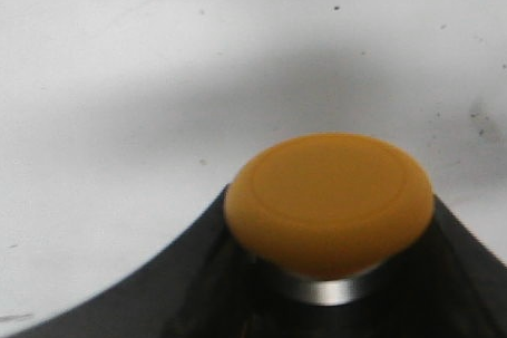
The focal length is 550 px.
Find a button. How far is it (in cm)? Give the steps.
Location: (327, 204)
Opposite edges: (225, 206), (432, 206)
Size in the image = 432 - 225 = 207 px
Actual size ≈ 3.8 cm
Distance = focal length × actual size / size in the image = 550 × 3.8 / 207 = 10.1 cm
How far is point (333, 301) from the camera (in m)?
0.094
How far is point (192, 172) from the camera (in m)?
0.172
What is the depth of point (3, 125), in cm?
16.6
